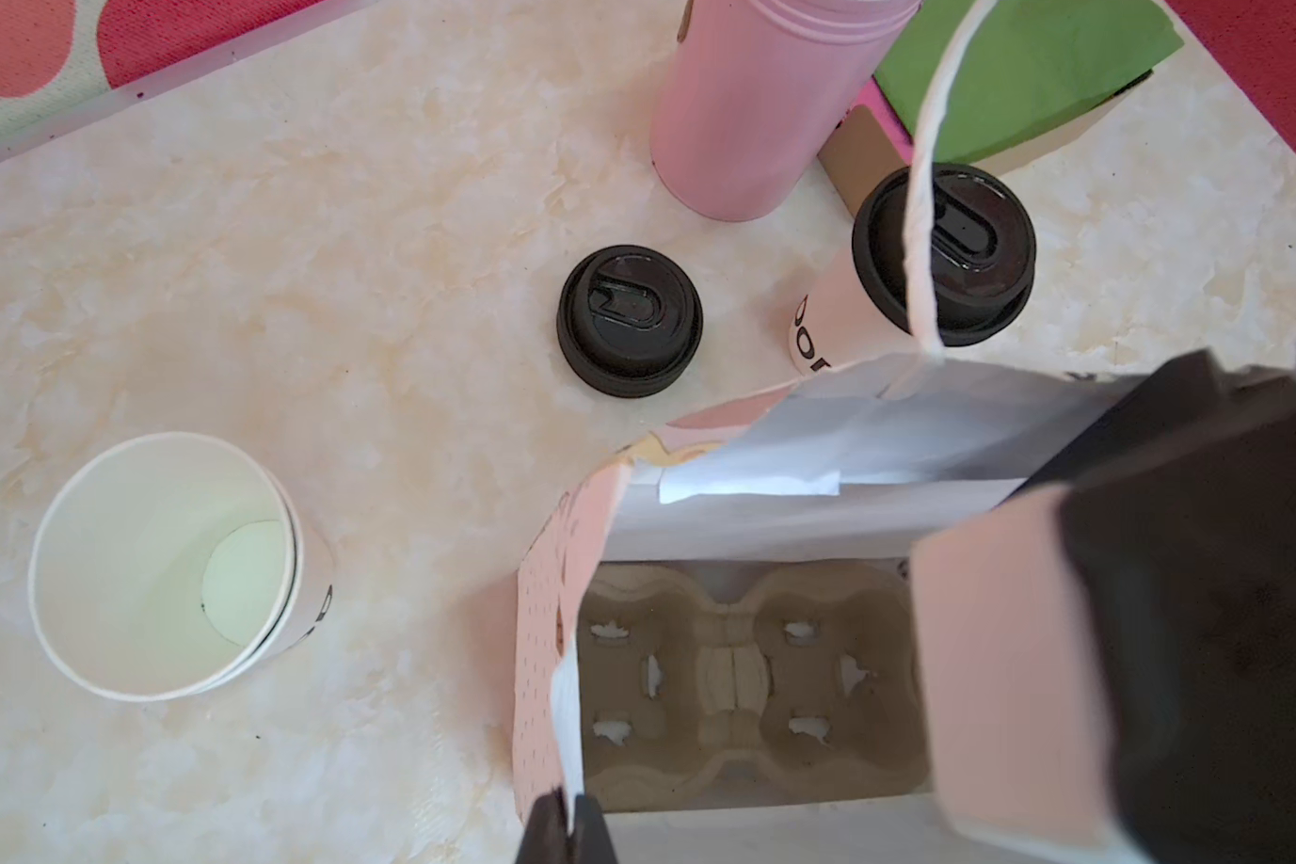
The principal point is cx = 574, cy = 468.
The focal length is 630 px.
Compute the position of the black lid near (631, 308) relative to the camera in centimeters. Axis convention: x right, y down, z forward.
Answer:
(3.9, -8.7, 37.7)
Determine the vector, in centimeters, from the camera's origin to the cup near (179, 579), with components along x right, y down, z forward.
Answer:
(-18.3, 5.1, 30.0)
